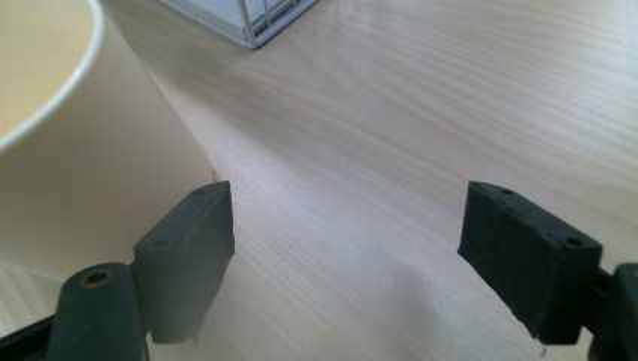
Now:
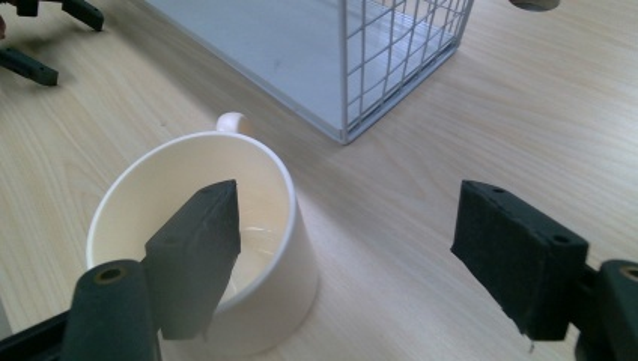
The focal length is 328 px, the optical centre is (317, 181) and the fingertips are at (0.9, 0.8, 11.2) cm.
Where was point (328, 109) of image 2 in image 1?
[230, 8]
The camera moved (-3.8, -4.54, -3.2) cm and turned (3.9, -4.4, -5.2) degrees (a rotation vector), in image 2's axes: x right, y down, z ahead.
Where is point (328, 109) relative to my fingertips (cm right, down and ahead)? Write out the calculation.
Match in image 1: (230, 8)
Lens distortion: small
Without the rotation = (230, 8) rotated by (-3.9, 4.4, 5.2) degrees = (273, 32)
Shift in y = 32 - 109 = -77 px
Pixels from centre = 32 - 181 = -149 px
Depth = (focal length * move down - pixels from centre * move ahead) / shift = (328 * (-4.54) - (-149) * (-3.2)) / (-77) = (-1489.12 - 476.8) / (-77) = -1965.92 / (-77) = 25.5 cm
Right of the camera = (x - centre x) * depth / focal length = (328 - 317) * 25.5 / 328 = 0.9 cm
Down from the camera = (y - centre y) * depth / focal length = (109 - 181) * 25.5 / 328 = -5.6 cm
From the fingertips = (right, down, depth) - fingertips = (0.9, -5.6, 25.5) - (0.9, 0.8, 11.2) = (0.0, -6.4, 14.3) cm
Between the fingers? no
